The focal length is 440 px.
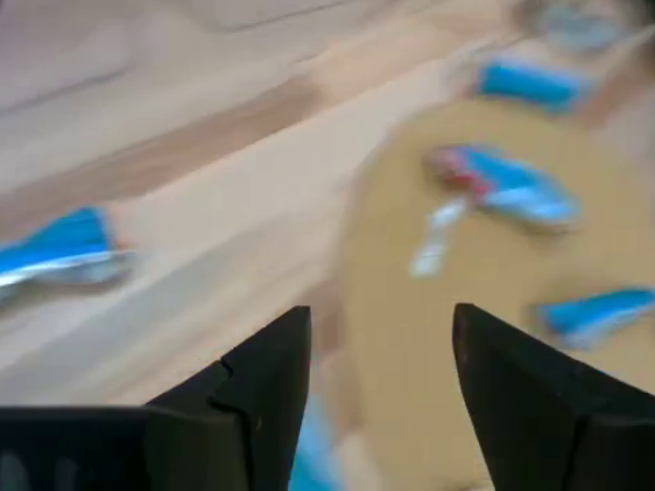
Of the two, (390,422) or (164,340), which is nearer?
(164,340)

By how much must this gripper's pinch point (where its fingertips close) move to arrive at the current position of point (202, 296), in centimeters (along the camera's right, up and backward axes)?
(-8.1, -0.7, -12.9)

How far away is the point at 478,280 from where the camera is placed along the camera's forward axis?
1.010ft

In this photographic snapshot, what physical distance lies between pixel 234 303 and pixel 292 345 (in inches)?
6.58

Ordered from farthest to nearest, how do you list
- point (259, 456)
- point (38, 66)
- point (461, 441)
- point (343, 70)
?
point (343, 70), point (461, 441), point (38, 66), point (259, 456)

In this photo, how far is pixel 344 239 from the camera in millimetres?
278

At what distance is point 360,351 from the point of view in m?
0.261

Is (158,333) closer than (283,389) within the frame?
No

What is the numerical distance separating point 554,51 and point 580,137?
9.3cm

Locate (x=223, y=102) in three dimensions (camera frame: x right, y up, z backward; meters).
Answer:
(-0.064, 0.087, -0.274)

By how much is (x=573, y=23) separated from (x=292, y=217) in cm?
39.1

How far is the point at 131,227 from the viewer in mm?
235

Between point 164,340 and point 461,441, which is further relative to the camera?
point 461,441

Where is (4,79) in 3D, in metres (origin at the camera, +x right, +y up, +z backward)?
(-0.165, 0.085, -0.231)

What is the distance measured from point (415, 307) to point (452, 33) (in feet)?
0.795

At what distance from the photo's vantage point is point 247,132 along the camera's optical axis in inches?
10.81

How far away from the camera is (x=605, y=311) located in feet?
1.021

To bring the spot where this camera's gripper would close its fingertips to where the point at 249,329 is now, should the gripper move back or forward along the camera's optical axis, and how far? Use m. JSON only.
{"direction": "forward", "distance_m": 0.134}

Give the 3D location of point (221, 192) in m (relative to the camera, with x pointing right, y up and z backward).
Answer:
(-0.061, 0.030, -0.258)

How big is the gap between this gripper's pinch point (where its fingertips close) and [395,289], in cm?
17.5

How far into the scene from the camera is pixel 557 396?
0.062m

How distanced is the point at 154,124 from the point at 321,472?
21.0cm

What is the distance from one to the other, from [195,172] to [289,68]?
0.101 metres

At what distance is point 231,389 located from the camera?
0.215 feet

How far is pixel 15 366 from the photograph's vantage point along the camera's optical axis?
20.1 centimetres

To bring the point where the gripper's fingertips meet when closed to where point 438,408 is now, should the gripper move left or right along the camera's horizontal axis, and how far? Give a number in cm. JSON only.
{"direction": "right", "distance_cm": 5.4}

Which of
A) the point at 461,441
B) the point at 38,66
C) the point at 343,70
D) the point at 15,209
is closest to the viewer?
the point at 15,209
